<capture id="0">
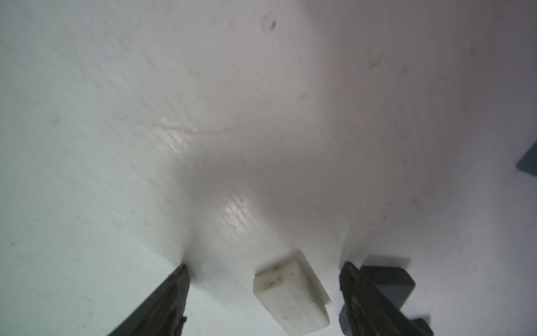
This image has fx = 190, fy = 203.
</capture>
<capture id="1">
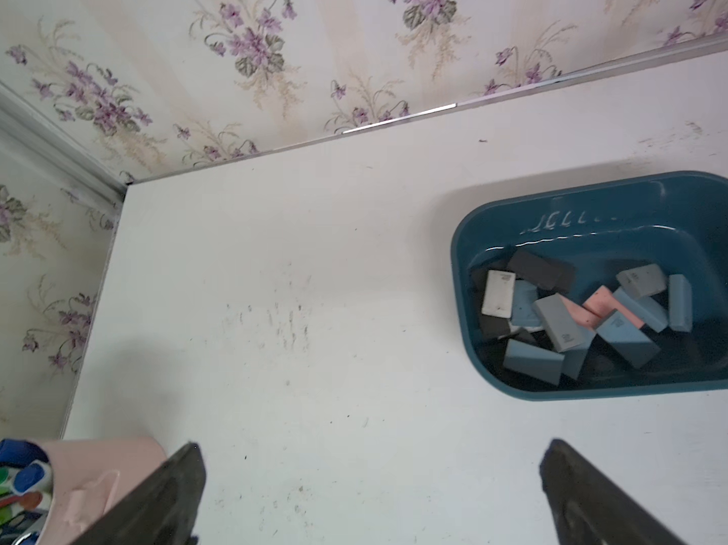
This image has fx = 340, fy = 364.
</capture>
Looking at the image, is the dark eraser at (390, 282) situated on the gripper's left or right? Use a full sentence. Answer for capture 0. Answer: Relative to the gripper, the dark eraser at (390, 282) is on the right.
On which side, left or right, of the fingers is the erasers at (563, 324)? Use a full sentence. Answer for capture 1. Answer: In the photo, the erasers at (563, 324) are found to the right of the gripper.
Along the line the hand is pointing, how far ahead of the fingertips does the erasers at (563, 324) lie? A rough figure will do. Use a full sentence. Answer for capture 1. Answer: Ignoring sideways offset, the erasers at (563, 324) are ahead of the fingertips along the tool axis by 7 in.
